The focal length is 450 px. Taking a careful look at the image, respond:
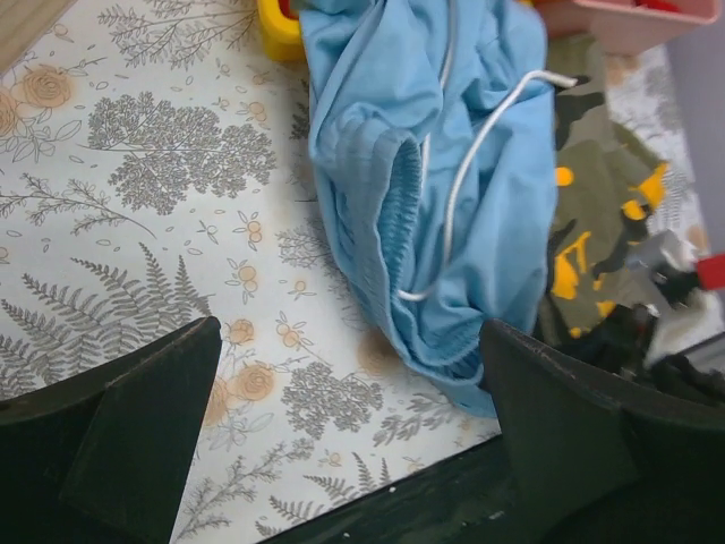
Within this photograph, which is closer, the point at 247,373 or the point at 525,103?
the point at 247,373

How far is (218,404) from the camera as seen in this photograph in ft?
1.062

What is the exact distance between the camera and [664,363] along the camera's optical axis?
0.956ft

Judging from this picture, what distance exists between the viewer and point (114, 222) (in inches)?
12.09

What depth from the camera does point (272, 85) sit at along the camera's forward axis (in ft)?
1.179

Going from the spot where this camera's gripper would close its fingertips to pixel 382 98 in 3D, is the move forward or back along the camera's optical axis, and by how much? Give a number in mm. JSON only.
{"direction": "forward", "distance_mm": 148}

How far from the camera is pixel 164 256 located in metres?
0.318

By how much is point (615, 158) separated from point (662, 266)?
0.256 m

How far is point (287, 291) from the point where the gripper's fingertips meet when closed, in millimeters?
207

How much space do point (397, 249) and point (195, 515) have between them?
23.7 cm

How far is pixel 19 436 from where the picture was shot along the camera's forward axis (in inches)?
2.41

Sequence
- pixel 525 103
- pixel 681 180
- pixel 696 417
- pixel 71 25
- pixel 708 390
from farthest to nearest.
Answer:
pixel 681 180
pixel 525 103
pixel 71 25
pixel 708 390
pixel 696 417

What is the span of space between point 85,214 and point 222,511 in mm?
231

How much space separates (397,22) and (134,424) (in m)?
0.294

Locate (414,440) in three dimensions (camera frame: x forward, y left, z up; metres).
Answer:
(0.383, -0.052, -0.142)

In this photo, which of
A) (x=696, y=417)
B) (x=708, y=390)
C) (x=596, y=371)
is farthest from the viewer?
(x=708, y=390)

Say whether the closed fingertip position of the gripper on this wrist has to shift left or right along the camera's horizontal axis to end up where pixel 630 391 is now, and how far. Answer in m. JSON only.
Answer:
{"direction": "right", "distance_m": 0.056}

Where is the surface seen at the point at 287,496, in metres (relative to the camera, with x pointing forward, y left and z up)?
(0.337, 0.051, -0.169)

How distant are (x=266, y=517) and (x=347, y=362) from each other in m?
0.130

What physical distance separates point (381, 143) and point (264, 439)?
0.754ft

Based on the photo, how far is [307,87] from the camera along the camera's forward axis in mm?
371

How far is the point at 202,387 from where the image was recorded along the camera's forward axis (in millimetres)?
133

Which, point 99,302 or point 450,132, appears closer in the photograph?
point 99,302

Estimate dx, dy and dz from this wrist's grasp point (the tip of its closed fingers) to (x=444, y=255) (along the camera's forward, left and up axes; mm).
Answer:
(187, -70, 33)

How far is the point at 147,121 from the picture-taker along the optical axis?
0.321 m

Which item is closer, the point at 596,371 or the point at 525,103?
the point at 596,371

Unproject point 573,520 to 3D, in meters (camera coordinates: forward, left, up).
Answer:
(0.087, -0.044, -0.049)
